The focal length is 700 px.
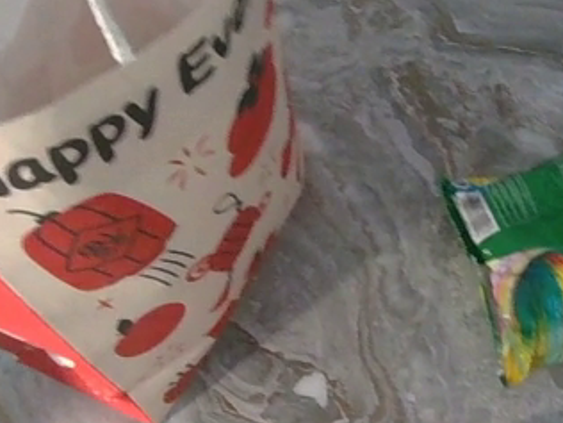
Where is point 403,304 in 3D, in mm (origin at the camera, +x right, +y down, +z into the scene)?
(75, 57, 419)

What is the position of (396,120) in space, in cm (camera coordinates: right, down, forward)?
(8.1, -6.3, 48.7)

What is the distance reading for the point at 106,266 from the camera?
0.883 ft

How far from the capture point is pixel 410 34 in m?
0.523

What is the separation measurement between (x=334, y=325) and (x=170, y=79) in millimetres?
241

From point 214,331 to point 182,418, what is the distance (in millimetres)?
68

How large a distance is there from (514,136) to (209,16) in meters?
0.308

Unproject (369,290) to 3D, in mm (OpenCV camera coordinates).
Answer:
(55, 49, 428)

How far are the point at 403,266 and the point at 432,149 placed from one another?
0.295ft

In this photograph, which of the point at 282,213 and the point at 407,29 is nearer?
the point at 282,213

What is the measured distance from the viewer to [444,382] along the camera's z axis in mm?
391

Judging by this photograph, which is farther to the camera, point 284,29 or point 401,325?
point 284,29

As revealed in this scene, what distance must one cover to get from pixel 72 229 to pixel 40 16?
0.578ft

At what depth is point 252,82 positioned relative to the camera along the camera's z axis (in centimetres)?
26.8

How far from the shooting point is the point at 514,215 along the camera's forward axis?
15.17 inches

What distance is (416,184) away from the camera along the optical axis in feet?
1.505

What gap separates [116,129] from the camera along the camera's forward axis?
21.7 cm

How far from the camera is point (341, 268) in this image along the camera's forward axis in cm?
43.9

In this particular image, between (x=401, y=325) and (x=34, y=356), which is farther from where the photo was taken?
(x=401, y=325)

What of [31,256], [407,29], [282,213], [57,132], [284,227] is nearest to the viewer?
[57,132]

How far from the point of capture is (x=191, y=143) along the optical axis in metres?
0.247

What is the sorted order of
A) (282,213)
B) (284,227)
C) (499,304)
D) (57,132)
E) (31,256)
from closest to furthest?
1. (57,132)
2. (31,256)
3. (499,304)
4. (282,213)
5. (284,227)

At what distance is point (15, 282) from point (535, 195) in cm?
27.8
